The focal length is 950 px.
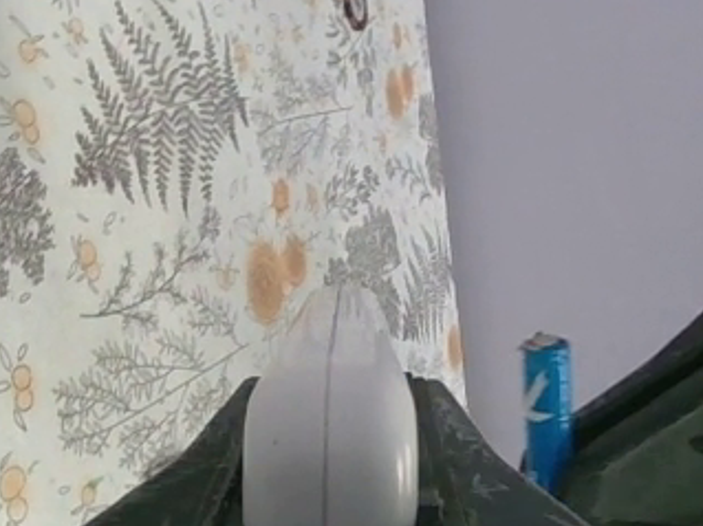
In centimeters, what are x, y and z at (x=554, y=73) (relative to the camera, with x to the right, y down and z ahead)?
(17.9, -16.7, 83.7)

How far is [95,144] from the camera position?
387mm

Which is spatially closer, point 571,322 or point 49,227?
point 49,227

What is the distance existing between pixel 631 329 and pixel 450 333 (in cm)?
16.1

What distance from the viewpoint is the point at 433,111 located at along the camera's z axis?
2.770 ft

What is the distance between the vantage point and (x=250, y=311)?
499mm

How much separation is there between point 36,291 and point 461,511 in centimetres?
28.9

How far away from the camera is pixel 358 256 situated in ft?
2.13

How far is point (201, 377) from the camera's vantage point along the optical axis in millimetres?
450

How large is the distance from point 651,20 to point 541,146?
0.14 m

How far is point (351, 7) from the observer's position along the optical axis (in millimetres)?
670

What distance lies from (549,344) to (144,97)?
272 mm

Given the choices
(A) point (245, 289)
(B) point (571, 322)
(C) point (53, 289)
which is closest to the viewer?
(C) point (53, 289)

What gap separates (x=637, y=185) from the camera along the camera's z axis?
32.43 inches

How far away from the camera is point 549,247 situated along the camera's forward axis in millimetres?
859

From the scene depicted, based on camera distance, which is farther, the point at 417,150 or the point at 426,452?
the point at 417,150

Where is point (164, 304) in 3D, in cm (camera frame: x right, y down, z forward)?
(-8.4, 1.9, 42.6)

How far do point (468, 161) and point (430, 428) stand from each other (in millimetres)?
775

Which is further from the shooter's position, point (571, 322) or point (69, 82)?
point (571, 322)

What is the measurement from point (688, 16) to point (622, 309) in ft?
0.84

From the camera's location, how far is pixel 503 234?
0.87 m

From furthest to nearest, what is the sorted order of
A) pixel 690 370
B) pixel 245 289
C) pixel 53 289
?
pixel 245 289 > pixel 53 289 > pixel 690 370

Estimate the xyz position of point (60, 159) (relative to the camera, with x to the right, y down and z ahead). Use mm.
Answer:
(-112, -40, 366)
